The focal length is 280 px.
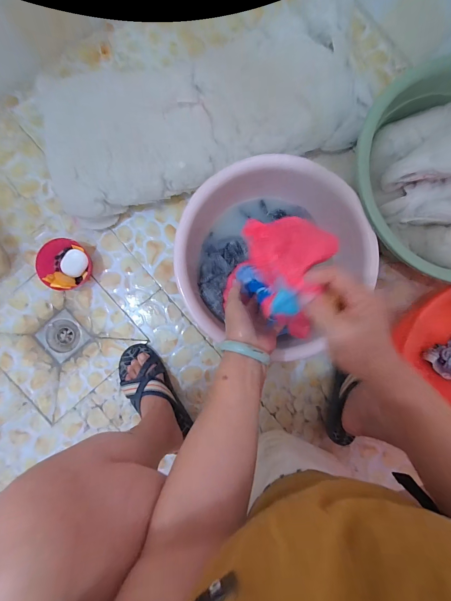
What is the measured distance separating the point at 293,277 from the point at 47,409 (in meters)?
0.680

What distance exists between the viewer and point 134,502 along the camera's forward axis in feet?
0.822

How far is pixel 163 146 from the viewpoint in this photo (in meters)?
0.602

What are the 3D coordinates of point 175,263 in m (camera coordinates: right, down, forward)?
(-0.095, -0.071, 0.537)

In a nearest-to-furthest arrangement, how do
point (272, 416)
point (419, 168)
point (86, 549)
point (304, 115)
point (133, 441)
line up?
point (86, 549)
point (133, 441)
point (419, 168)
point (304, 115)
point (272, 416)

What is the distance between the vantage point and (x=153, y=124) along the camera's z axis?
0.602 m

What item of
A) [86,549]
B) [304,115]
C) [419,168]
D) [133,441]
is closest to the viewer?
[86,549]

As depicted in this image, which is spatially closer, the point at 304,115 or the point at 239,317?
the point at 239,317

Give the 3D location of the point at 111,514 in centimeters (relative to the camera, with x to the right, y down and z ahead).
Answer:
(-9.3, 17.5, 23.0)

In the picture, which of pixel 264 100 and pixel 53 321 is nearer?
pixel 264 100

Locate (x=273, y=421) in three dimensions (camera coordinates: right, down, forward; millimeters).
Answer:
(119, 298, 690)

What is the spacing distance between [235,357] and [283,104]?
55.1 cm

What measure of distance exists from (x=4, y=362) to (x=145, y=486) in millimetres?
581

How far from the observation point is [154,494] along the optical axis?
270 millimetres

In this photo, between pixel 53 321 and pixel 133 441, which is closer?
pixel 133 441

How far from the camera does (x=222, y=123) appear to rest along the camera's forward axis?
1.988 ft

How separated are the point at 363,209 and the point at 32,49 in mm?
802

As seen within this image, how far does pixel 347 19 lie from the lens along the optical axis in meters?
0.611

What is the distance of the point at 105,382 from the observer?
2.216ft

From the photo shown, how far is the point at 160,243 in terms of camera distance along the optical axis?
0.689 meters

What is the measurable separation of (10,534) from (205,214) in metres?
0.551

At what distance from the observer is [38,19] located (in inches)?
23.57

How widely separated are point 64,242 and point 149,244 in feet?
0.604
